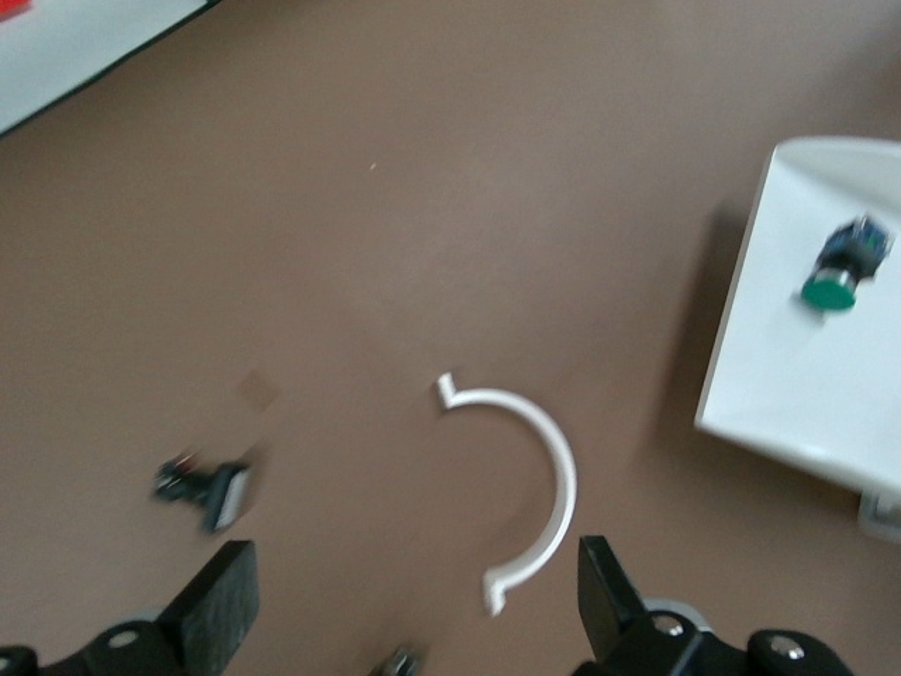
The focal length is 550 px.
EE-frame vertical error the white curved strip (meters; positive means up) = -0.151
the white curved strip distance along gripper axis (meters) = 0.266
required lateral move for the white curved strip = right
